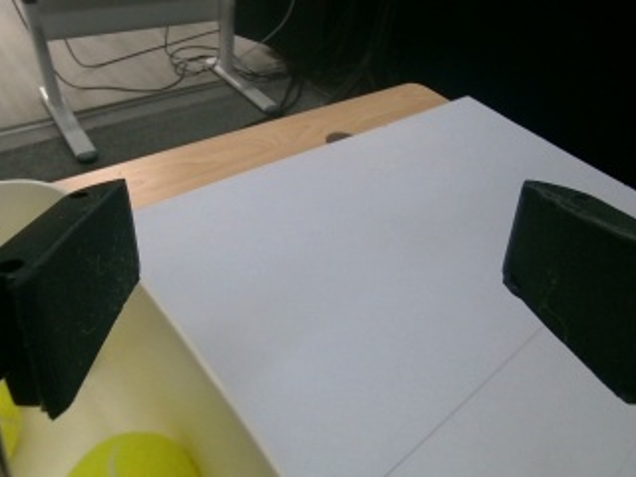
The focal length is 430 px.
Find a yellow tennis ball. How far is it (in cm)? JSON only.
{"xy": [134, 454], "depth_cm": 19.8}
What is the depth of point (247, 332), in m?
0.32
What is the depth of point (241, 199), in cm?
42.7
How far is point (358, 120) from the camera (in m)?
0.62
